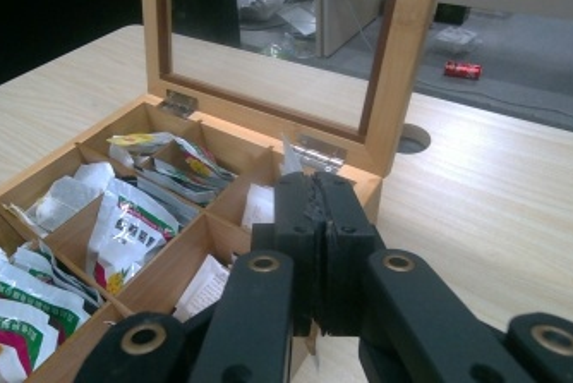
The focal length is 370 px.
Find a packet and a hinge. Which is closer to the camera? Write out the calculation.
Packet: pixel (2, 334), depth ≈ 18.9 cm
Hinge: pixel (321, 155), depth ≈ 25.3 cm
Comparison: 18.9 < 25.3
Answer: packet
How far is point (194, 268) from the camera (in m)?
0.235
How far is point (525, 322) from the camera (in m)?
0.056
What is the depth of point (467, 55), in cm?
169.0
